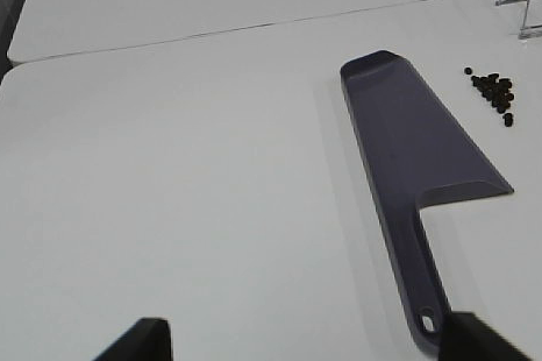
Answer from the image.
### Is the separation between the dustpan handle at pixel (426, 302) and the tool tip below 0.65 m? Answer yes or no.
Yes

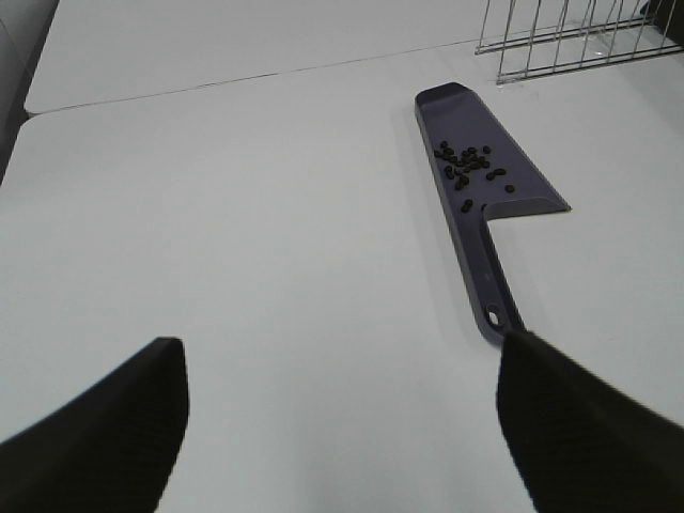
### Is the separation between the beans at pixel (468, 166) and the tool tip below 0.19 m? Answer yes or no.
No

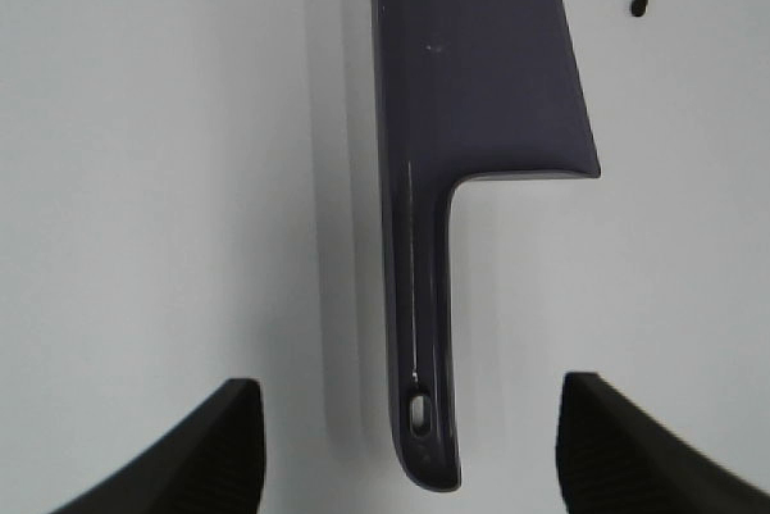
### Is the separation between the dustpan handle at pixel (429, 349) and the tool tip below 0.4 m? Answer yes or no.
Yes

